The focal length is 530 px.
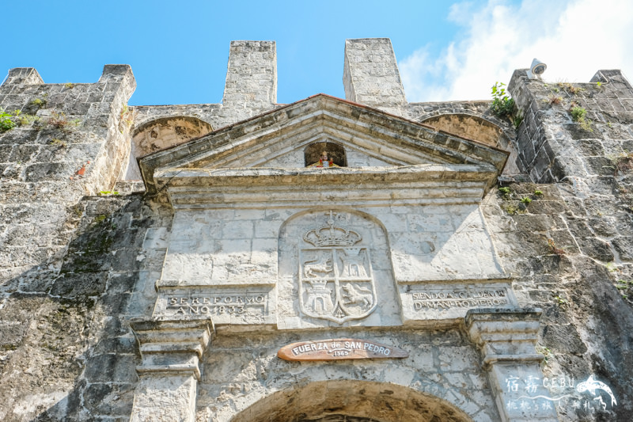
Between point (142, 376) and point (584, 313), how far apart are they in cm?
483

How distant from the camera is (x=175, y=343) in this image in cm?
525

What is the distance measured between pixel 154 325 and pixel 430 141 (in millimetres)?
4168

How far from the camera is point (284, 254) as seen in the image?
6.18 m

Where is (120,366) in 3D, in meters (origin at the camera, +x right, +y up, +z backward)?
(-2.03, -1.61, -5.50)

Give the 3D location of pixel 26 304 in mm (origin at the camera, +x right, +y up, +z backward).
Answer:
(-3295, -1061, -6031)

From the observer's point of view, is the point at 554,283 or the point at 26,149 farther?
the point at 26,149

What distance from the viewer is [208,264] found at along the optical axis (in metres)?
5.96

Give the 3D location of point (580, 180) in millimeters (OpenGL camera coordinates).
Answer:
(3812, 446, -7668)

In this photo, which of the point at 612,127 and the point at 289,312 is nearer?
the point at 289,312

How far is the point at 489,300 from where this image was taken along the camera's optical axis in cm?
571

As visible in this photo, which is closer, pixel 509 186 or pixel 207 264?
pixel 207 264

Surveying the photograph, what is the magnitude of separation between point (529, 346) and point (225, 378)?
3.08 metres

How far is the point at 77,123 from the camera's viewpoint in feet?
27.7

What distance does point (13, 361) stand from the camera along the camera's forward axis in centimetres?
555

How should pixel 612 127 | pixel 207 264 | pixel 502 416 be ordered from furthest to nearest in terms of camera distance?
1. pixel 612 127
2. pixel 207 264
3. pixel 502 416

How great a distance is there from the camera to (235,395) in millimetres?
5160

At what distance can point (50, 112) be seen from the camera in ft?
28.3

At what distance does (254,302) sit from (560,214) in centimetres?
429

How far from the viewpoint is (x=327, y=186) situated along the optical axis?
6.77 metres

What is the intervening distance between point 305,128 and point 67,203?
3.39 meters

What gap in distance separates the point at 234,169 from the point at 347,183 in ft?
4.75

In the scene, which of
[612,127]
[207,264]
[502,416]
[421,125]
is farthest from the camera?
[612,127]
